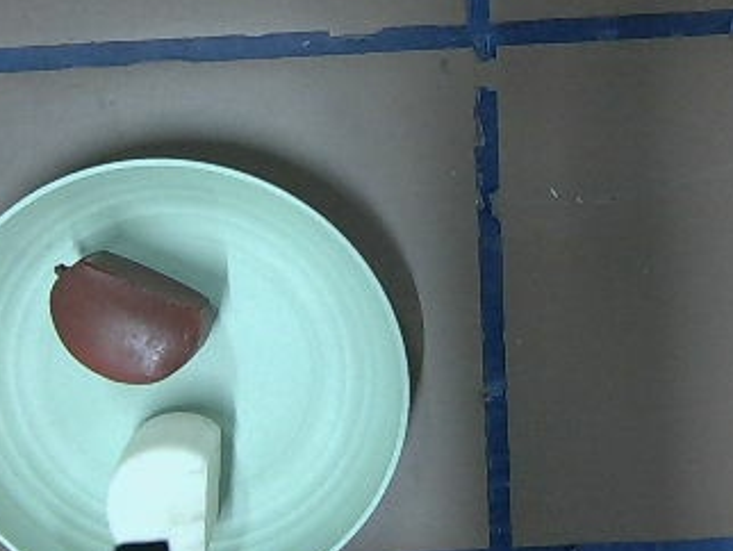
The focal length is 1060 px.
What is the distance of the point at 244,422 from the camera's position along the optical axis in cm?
48.0

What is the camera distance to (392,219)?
1.495 feet

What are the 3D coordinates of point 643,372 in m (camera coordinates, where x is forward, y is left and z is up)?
(0.471, -0.123, -0.043)

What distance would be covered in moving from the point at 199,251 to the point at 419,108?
11.3 centimetres

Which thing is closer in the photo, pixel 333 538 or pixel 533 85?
pixel 533 85

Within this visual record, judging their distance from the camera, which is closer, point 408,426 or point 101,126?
point 101,126

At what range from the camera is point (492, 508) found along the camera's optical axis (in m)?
0.492

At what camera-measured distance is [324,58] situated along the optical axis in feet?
1.433

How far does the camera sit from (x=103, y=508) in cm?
49.0

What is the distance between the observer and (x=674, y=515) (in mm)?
490

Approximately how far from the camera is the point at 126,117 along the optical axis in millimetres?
446

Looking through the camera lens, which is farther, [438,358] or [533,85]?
[438,358]

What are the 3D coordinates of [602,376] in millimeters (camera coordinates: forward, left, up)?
(473, -105, -45)

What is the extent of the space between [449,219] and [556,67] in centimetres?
7.9

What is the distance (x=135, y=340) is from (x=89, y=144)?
3.46 inches

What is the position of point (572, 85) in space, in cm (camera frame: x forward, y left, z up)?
(43.7, -8.7, 8.0)

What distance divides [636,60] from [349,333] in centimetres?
16.9

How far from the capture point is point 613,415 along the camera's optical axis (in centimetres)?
47.8

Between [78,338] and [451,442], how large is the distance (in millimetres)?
170

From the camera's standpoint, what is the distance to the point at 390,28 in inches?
17.03

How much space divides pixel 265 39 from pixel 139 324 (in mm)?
127
